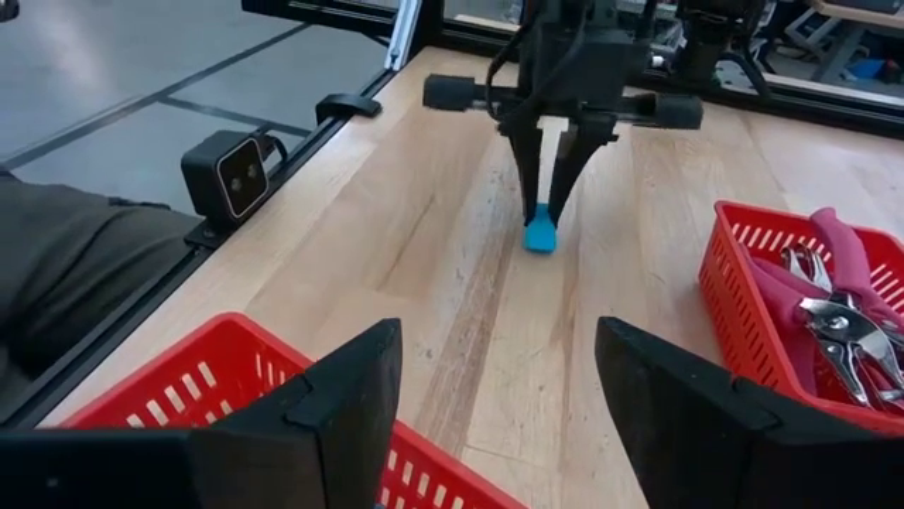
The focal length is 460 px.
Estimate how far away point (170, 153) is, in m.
1.761
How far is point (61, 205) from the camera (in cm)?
58.5
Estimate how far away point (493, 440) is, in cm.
21.8
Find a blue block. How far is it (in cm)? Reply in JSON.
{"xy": [541, 228], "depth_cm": 32.3}
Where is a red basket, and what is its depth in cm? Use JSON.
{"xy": [223, 366], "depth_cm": 18.7}
